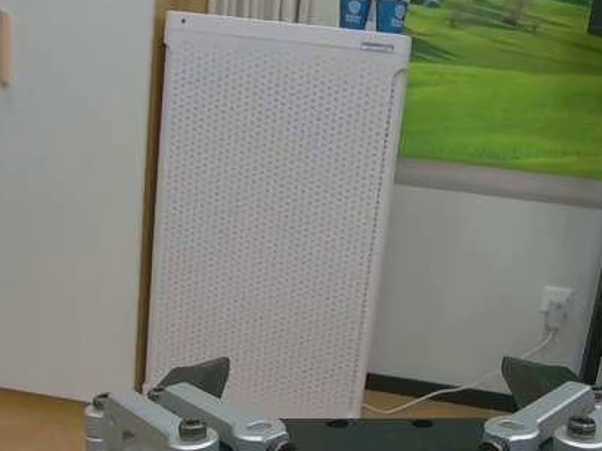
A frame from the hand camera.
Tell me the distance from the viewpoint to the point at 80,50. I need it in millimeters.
About 1352 mm from the camera.
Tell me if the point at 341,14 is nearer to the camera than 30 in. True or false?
False.
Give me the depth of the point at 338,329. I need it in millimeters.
Maybe 1379 mm.
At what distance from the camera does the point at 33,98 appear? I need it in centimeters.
139.0 cm, roughly.
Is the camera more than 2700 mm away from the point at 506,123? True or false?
False.
